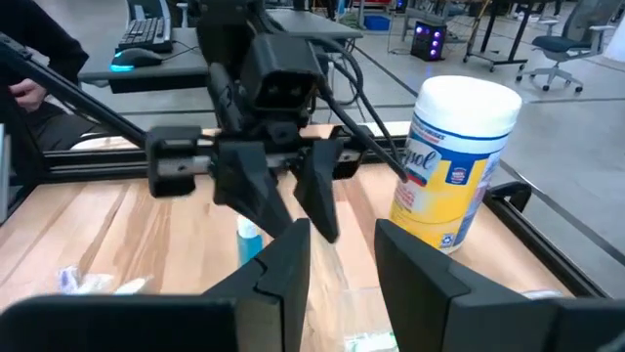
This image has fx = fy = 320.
Looking down the gripper's axis, the fingertips are behind the white cap at x=467, y=106 by 22.9 cm.
To line the gripper up with the white cap at x=467, y=106, it needs to move 14.6 cm to the right.
Viewed through the wrist-mounted camera, the white cap at x=467, y=106 is displaced vertically from the gripper's boresight by 1.0 cm up.
